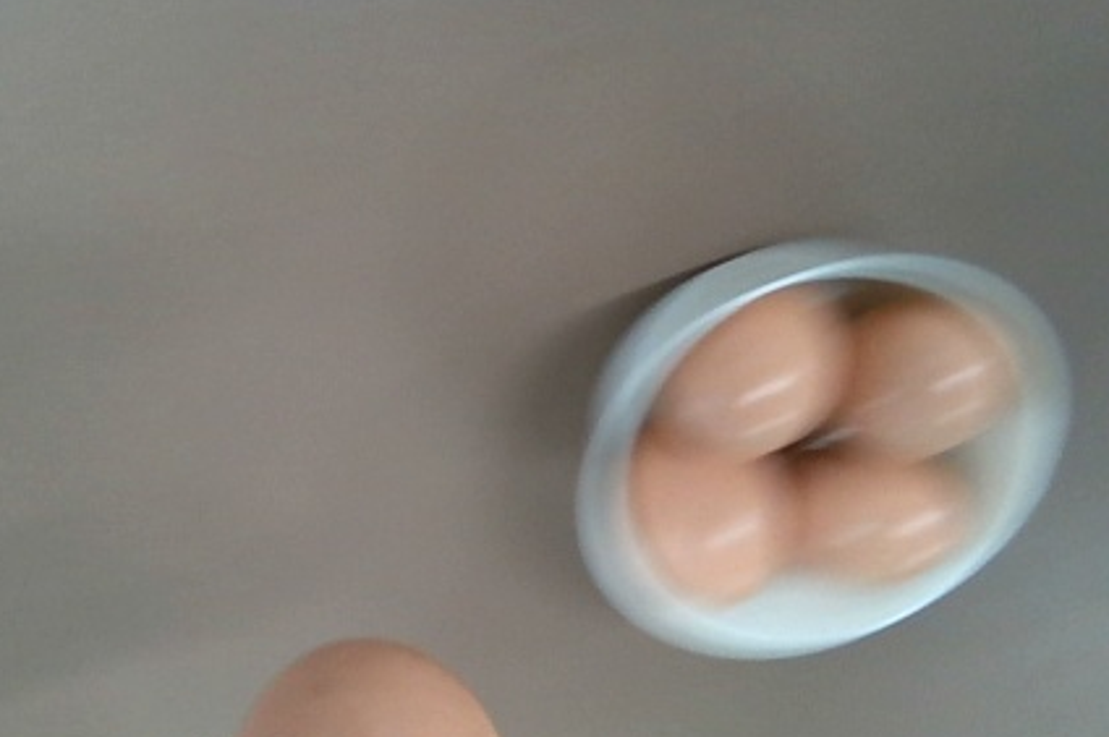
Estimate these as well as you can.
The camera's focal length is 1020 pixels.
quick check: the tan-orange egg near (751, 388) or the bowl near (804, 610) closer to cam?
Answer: I'd say the tan-orange egg.
